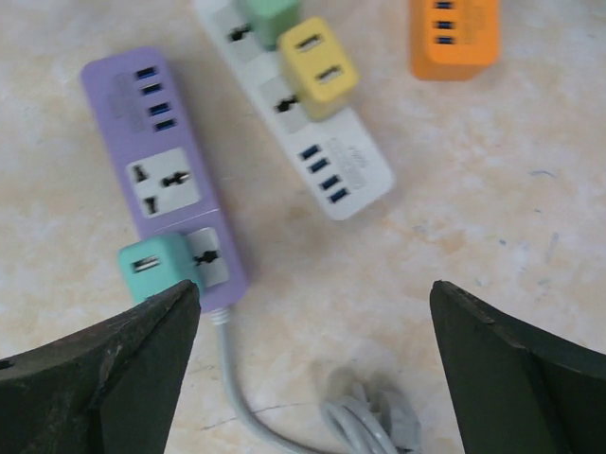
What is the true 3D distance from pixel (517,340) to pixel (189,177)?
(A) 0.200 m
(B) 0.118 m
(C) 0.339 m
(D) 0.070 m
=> (A)
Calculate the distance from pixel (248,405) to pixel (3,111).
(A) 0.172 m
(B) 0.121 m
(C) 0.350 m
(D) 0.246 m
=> (D)
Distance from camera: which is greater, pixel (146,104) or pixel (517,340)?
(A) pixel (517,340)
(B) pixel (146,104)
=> (B)
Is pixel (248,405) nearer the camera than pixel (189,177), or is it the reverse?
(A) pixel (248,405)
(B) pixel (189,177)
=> (B)
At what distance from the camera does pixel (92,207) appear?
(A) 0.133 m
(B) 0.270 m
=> (B)
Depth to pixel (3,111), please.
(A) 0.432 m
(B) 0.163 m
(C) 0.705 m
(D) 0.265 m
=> (D)
